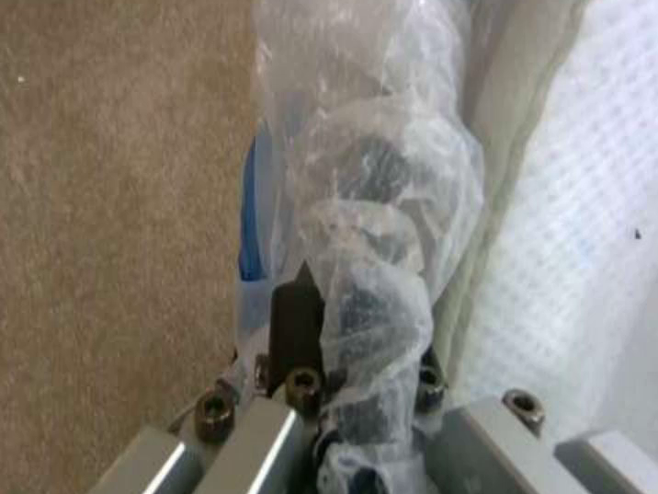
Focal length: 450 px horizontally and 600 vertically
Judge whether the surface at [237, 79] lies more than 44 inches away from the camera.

nope

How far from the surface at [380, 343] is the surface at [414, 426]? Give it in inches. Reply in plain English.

I'd say 0.7 inches.

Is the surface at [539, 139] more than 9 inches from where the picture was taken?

nope

